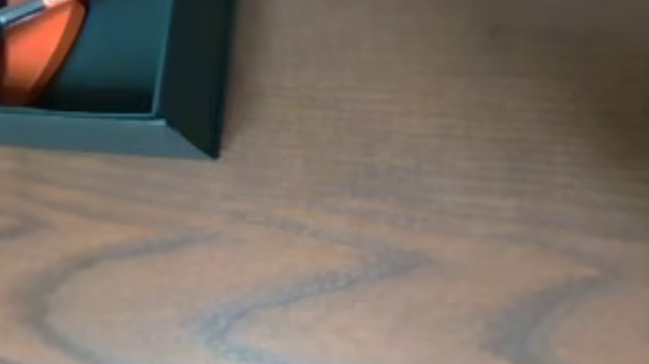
Measure the surface at (426, 176) to the surface at (424, 358), straight line. Report lengths in mm. Format: JSON
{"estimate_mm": 85}

Are the camera and the surface at (424, 358) separated by more than 200 mm? Format: JSON
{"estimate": true}

Report the depth value at the surface at (140, 310). Report lengths in mm. Format: JSON
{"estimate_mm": 359}

Between the surface at (547, 301) and the surface at (140, 310), what's the distance (mm)? Format: JSON
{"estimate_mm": 192}

how far away is the surface at (629, 210) from the camera in this shot
Report lengths in mm. Format: JSON
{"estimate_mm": 341}

Tell me how far into the scene the surface at (58, 267) sits, measured from the camera. Report lengths in mm. Format: JSON
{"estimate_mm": 368}

